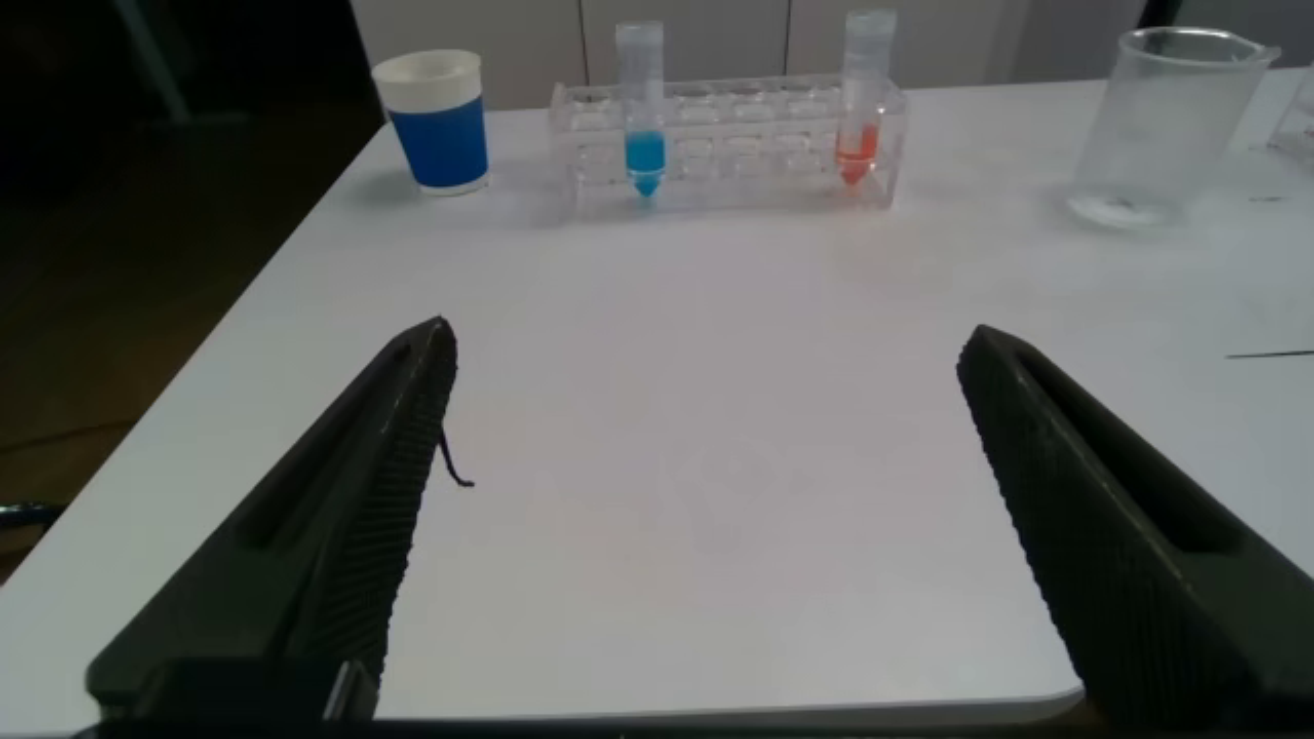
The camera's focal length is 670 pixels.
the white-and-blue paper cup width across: 2.5 inches
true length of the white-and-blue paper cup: 4.1 inches
